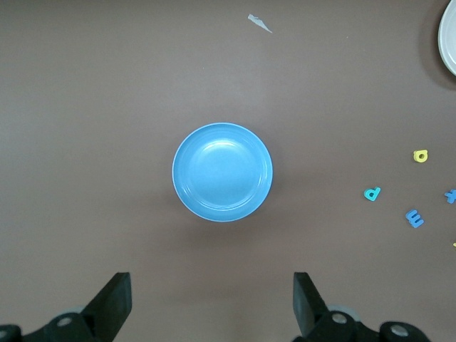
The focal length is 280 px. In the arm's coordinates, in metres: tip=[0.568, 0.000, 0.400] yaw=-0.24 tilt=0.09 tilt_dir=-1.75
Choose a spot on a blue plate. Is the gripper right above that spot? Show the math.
Blue plate: pixel (222, 164)
Spot straight below the gripper: (223, 168)
Gap right in the picture ≈ -0.002 m
Gap up in the picture ≈ 0.010 m
Picture right, in the arm's axes = (cos(yaw), sin(yaw)) = (cos(-0.24), sin(-0.24)) = (0.971, -0.238)
Picture up, in the arm's axes = (-sin(yaw), cos(yaw)) = (0.238, 0.971)
Move = gap right * picture right + gap up * picture up = -0.002 * (0.971, -0.238) + 0.010 * (0.238, 0.971) = (0.000, 0.010) m
Goal = tip + move = (0.568, 0.000) + (0.000, 0.010) = (0.568, 0.010) m
Distance to move = sqrt(0.000^2 + 0.010^2) = 0.010 m
Lined up (within 0.02 m)? 0.010 < 0.02, so yes
